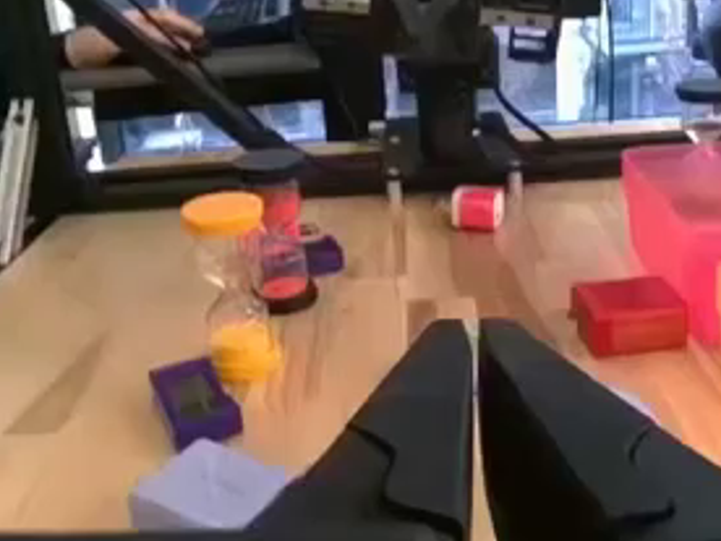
<question>Would you mind estimating how wide the red charger block @ 630,309 is? Roughly is fine. Tell me briefly.</question>
<answer>Roughly 4 cm.</answer>
<question>What would a ruler say the red charger block @ 630,309 is, lengthwise? Roughly is fine. Tell me briefly.</question>
<answer>About 6 cm.</answer>
<question>How far back from the lens is the red charger block @ 630,309? Roughly is fine. Tell me briefly.</question>
<answer>Maybe 46 cm.</answer>
